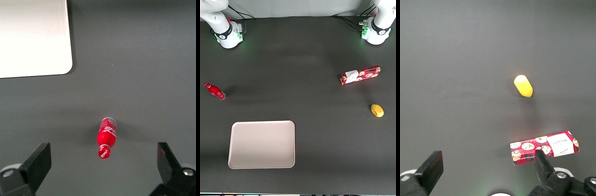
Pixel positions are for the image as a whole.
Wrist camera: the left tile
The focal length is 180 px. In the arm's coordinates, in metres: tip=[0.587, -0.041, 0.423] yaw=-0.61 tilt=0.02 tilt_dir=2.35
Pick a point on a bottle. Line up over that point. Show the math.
Bottle: pixel (106, 134)
Going straight down, the gripper lands at: (114, 83)
Offset right in the image ≈ -0.020 m
Offset up in the image ≈ -0.122 m
Image right, in the arm's axes = (cos(yaw), sin(yaw)) = (cos(-0.61), sin(-0.61)) = (0.820, -0.573)
Image up, in the arm's axes = (-sin(yaw), cos(yaw)) = (0.573, 0.820)
Move = offset right * image right + offset up * image up = -0.020 * (0.820, -0.573) + (-0.122) * (0.573, 0.820) = (-0.086, -0.089) m
Goal = tip + move = (0.587, -0.041) + (-0.086, -0.089) = (0.501, -0.130) m
Distance to move = sqrt((-0.086)^2 + (-0.089)^2) = 0.124 m
Lined up to begin with (within 0.02 m)? 0.124 >= 0.02, so no
